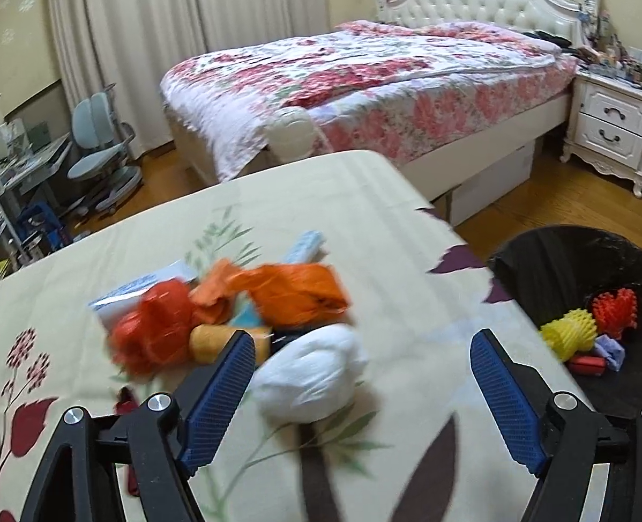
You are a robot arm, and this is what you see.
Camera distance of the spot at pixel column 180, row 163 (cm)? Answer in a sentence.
From the lens, the spot at pixel column 180, row 163 is about 231.5 cm away.
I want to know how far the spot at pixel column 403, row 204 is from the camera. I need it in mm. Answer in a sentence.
From where the picture was taken, the spot at pixel column 403, row 204 is about 294 mm away.
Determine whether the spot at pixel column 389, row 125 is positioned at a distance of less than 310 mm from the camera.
no
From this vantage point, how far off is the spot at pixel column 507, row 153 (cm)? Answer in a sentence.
In this image, the depth of the spot at pixel column 507, row 153 is roughly 110.5 cm.
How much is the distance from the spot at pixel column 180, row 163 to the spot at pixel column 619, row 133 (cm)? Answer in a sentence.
The distance of the spot at pixel column 180, row 163 from the spot at pixel column 619, row 133 is about 287.3 cm.
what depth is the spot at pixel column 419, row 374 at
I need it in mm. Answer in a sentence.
The spot at pixel column 419, row 374 has a depth from the camera of 170 mm.
